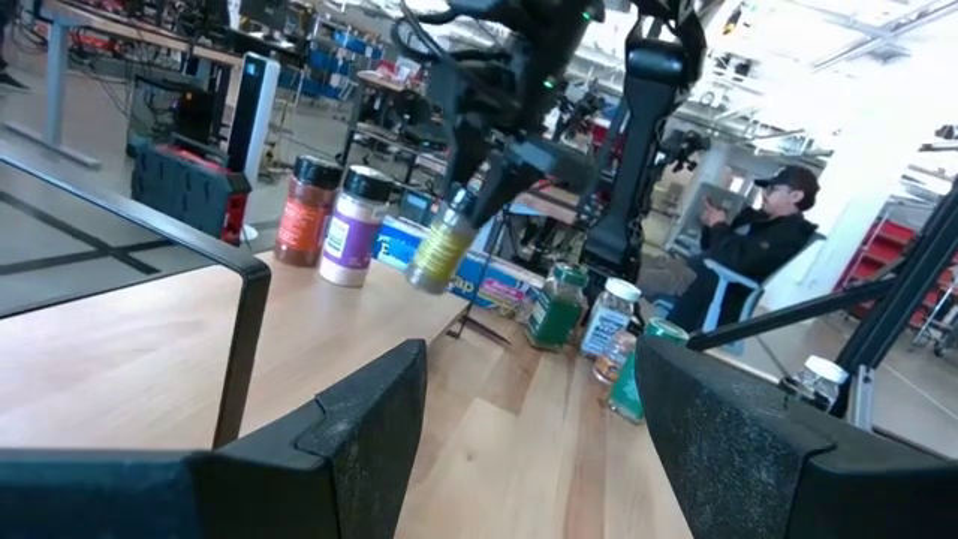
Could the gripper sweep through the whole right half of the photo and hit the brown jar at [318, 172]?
No.
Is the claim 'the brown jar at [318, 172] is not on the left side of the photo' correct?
No.
